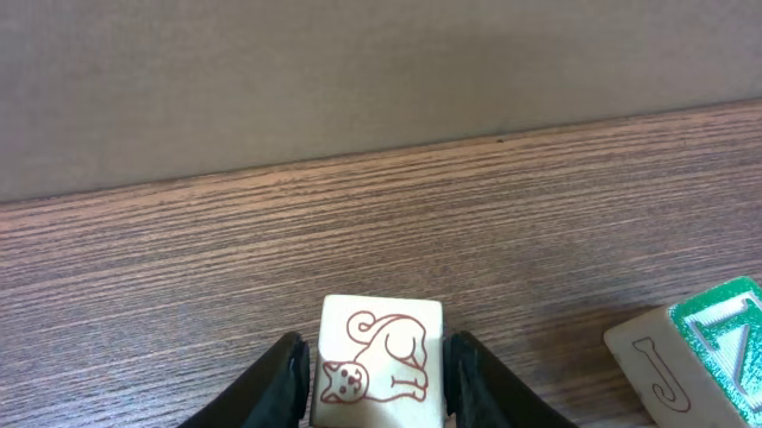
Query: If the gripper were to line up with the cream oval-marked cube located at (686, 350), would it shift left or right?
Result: Right
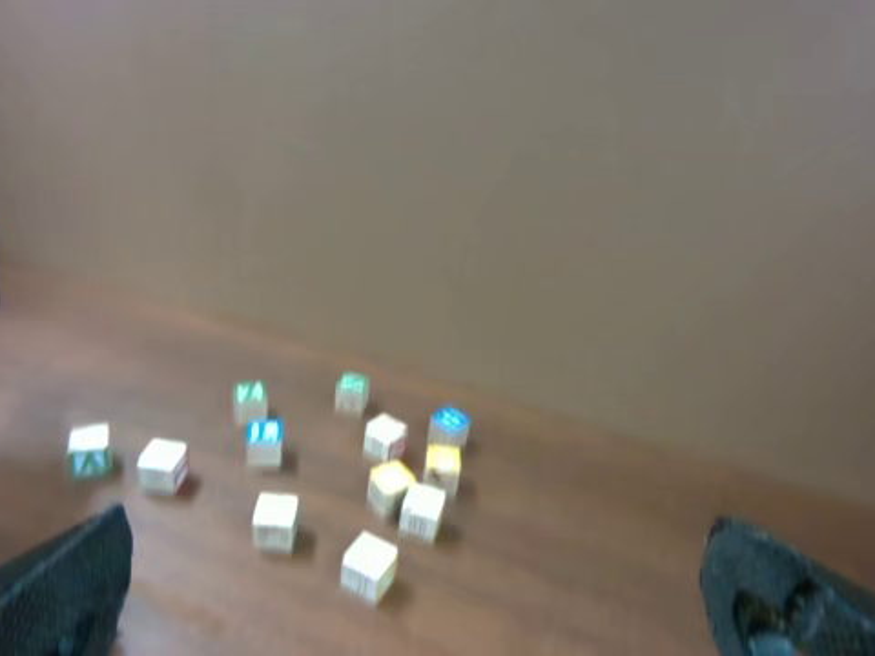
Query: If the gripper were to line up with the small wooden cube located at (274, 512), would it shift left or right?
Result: Left
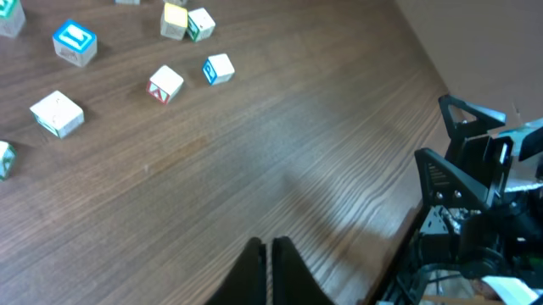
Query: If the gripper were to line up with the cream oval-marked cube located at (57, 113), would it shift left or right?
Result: Left
